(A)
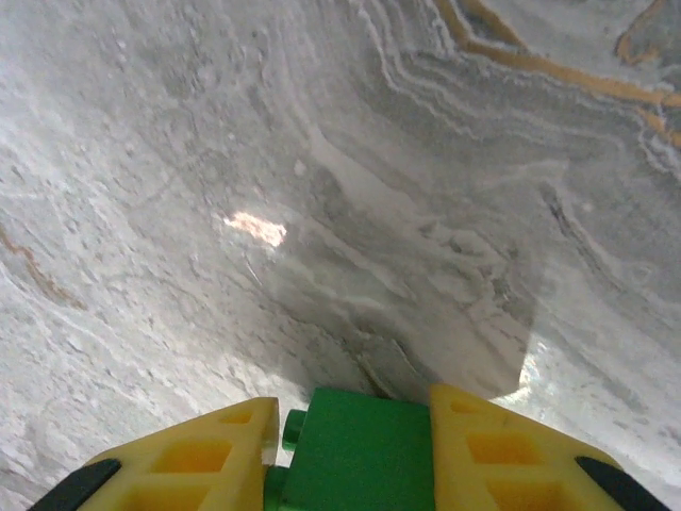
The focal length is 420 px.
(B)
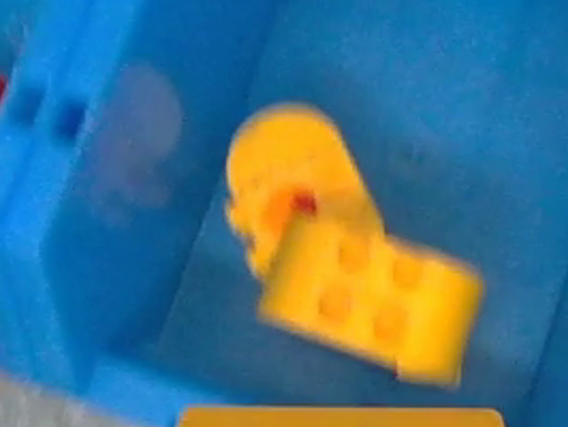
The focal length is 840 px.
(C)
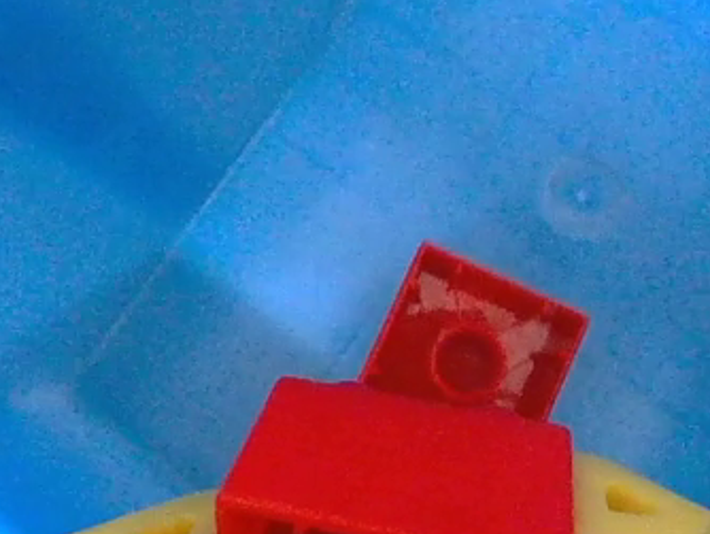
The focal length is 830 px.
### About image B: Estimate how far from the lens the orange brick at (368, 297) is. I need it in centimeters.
23.6 centimetres

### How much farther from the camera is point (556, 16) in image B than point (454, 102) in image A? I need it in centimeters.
22.7 centimetres

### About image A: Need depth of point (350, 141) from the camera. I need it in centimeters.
7.7 centimetres

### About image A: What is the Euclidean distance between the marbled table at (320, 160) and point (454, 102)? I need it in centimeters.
2.6 centimetres

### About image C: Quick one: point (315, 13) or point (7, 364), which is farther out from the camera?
Point (315, 13)

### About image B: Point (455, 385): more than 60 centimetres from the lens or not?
No

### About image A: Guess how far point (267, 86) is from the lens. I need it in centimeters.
7.7 centimetres

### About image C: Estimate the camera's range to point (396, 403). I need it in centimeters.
8.3 centimetres

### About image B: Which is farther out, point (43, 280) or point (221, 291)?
Point (221, 291)

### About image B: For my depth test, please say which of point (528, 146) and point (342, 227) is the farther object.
Point (528, 146)

